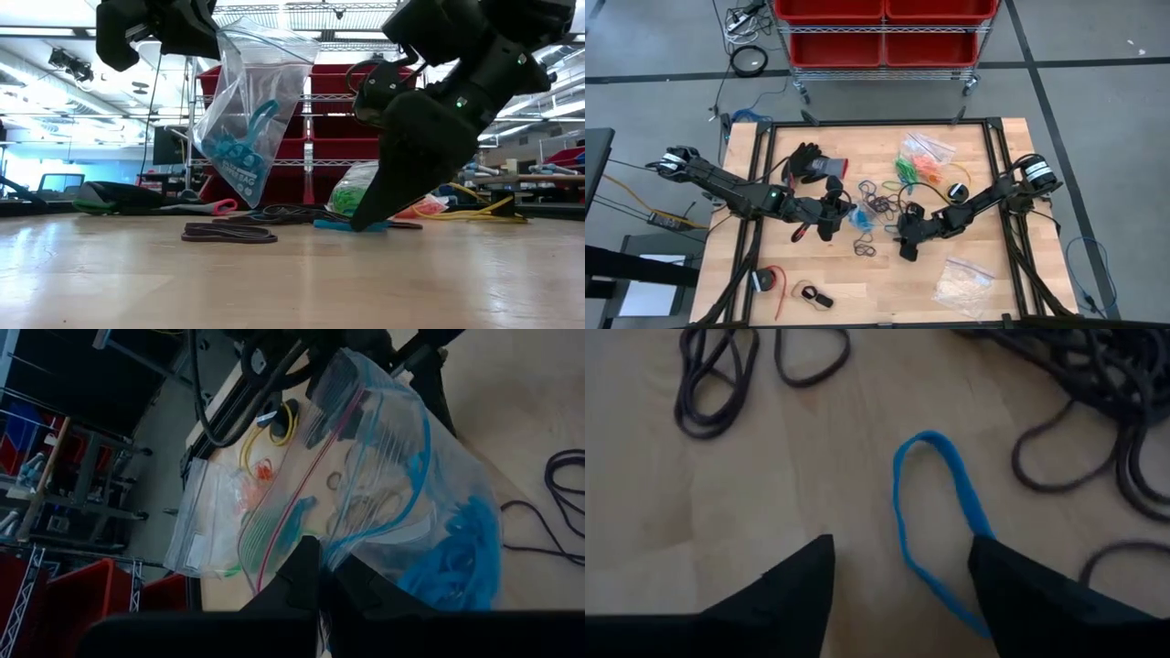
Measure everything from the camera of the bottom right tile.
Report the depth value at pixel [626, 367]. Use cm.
Depth: 14.8 centimetres.

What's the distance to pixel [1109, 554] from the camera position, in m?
0.103 metres from the camera.

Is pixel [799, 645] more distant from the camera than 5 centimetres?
yes

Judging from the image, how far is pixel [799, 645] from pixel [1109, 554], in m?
Estimated: 0.095 metres.

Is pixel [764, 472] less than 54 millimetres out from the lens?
no

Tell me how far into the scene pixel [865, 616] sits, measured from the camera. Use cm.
It's roughly 10.3 centimetres from the lens.

